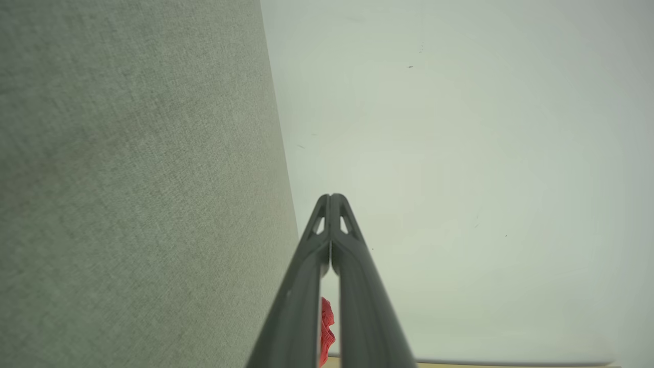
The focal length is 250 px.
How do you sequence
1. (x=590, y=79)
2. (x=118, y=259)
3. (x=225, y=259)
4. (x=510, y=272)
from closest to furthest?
(x=118, y=259)
(x=225, y=259)
(x=590, y=79)
(x=510, y=272)

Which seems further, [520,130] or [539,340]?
[539,340]

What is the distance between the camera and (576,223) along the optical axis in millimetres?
560

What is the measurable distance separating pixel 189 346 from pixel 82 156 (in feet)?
0.587

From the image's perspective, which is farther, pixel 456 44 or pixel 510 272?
pixel 510 272

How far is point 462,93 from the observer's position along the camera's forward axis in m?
0.482

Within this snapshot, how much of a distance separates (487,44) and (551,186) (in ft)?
1.096

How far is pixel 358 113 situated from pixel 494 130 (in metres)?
0.274

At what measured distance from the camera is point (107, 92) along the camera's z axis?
137 mm

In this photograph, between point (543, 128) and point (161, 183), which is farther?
point (543, 128)

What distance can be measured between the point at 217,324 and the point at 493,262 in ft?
2.204

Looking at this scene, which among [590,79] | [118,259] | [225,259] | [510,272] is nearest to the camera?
[118,259]

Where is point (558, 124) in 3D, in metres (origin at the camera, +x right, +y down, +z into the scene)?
(0.446, -0.137, 0.468)

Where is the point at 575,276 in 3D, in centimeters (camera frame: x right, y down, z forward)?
(64.7, 21.4, 62.7)

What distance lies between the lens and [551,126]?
1.544 ft

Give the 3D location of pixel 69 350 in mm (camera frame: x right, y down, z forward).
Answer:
(-136, 82, 122)

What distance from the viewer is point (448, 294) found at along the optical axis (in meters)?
0.719

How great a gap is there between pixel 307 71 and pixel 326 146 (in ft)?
0.547

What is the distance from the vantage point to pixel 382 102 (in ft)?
1.713

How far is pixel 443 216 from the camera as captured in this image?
1.993 ft

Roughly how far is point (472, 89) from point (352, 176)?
29.8 cm

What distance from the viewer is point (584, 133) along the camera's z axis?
1.534 ft

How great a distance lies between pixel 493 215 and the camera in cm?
58.4
